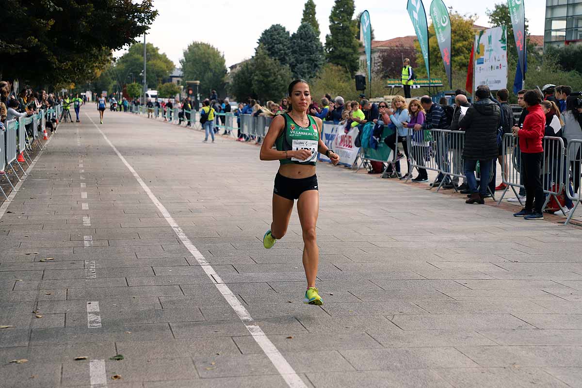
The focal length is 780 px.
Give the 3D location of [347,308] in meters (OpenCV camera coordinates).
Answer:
(0.43, 0.89, 6.07)

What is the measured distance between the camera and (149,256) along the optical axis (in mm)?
8148

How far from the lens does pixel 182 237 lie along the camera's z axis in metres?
9.37

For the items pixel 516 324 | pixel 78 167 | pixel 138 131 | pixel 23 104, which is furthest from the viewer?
pixel 138 131

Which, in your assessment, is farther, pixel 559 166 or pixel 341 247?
pixel 559 166

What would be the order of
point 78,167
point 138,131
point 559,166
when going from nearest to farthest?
point 559,166 < point 78,167 < point 138,131

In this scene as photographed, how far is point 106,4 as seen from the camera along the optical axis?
2484 centimetres

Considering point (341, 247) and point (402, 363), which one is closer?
point (402, 363)

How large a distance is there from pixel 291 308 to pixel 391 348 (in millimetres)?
1234

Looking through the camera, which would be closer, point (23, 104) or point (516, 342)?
point (516, 342)

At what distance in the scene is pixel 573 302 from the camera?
6.39 metres

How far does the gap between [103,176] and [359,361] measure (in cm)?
1317

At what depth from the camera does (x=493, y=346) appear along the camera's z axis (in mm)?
5109

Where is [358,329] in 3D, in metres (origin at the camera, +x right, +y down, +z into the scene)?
(0.47, 0.95, 5.47)

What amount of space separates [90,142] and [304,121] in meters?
25.6

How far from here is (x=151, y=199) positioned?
13.2 meters

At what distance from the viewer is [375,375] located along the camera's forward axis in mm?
4512

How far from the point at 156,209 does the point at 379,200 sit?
3.93 metres

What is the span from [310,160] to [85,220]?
211 inches

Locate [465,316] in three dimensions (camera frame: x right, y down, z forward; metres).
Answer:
(1.31, 0.92, 5.86)

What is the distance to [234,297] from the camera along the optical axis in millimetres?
6418

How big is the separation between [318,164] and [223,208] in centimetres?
954

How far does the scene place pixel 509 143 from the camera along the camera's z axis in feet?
42.7
